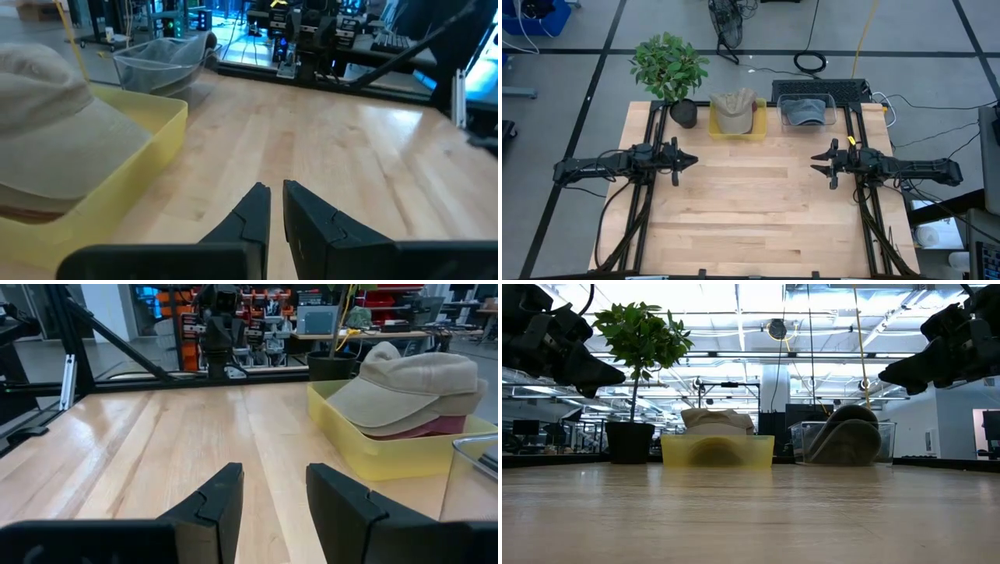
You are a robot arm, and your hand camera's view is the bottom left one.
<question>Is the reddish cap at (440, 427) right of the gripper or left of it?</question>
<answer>Right.</answer>
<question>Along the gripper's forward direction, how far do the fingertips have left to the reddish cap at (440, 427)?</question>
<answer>Something like 251 millimetres.</answer>
